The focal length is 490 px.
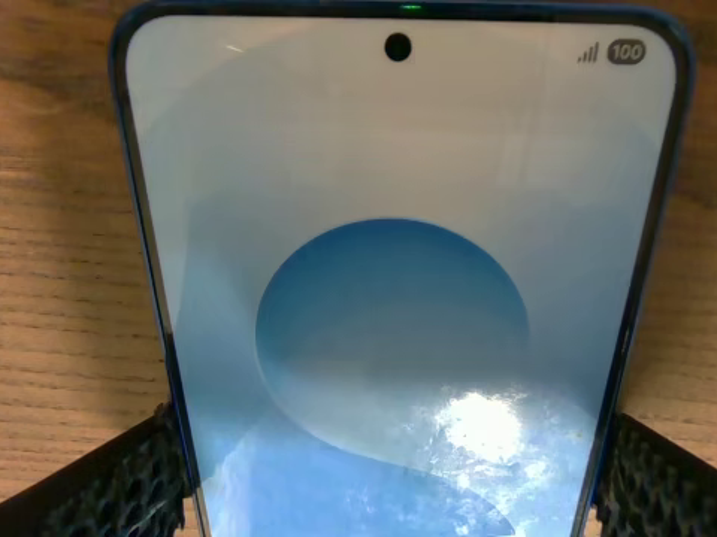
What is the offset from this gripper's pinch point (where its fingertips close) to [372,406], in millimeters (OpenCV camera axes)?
(-4, -11, -14)

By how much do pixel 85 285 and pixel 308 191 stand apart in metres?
0.046

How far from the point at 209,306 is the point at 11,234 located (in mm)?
36

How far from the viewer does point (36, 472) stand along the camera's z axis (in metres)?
0.104

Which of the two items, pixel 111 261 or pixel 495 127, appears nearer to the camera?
pixel 495 127

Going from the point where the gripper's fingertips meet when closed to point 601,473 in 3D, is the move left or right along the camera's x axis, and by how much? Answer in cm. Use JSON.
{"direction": "right", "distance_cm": 3.8}

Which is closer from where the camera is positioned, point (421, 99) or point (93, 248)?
point (421, 99)

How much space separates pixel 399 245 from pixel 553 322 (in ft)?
0.088

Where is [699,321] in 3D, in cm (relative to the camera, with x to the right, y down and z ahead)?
(6.0, 0.9, 8.0)

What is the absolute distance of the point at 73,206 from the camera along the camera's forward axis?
0.264 ft

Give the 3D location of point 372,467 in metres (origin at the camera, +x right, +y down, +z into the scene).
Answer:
(0.003, 0.036, 0.086)

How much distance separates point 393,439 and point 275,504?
0.091 ft

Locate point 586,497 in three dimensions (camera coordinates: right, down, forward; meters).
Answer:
(0.042, 0.042, 0.086)

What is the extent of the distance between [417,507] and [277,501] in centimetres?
2.6

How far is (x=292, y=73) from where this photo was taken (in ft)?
0.201

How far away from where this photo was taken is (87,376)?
94 mm

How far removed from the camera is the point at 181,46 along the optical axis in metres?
0.062

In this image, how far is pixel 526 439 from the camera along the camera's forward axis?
3.19 inches

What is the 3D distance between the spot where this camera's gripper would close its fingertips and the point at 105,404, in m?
0.055

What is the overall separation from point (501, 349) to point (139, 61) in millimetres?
64

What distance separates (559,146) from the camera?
2.43 inches

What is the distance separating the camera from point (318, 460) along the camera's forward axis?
8.7 centimetres

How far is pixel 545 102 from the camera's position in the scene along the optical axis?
0.060 metres
